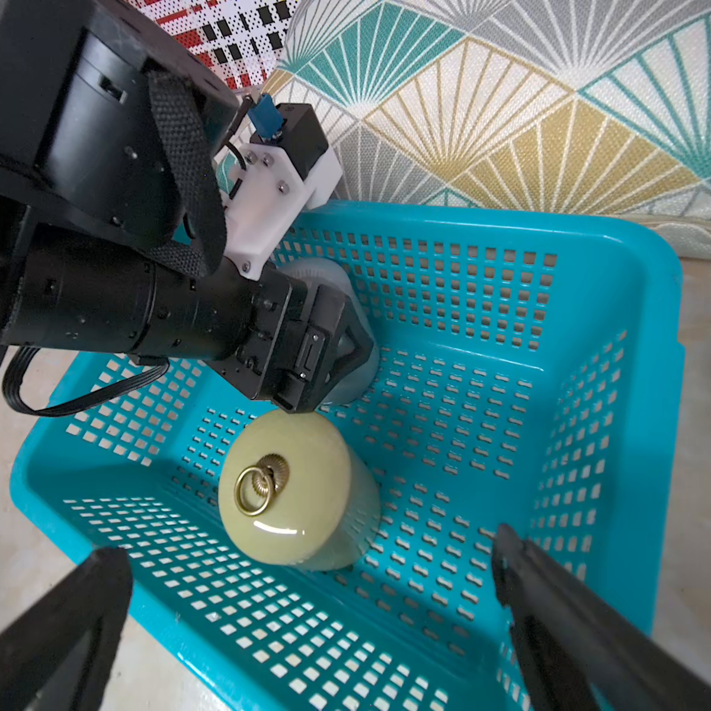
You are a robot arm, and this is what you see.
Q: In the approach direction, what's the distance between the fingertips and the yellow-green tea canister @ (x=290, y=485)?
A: approximately 3.9 inches
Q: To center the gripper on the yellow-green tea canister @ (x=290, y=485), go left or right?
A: left
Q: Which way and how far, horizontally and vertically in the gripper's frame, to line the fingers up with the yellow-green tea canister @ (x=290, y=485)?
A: left: 0.4 inches / down: 2.7 inches
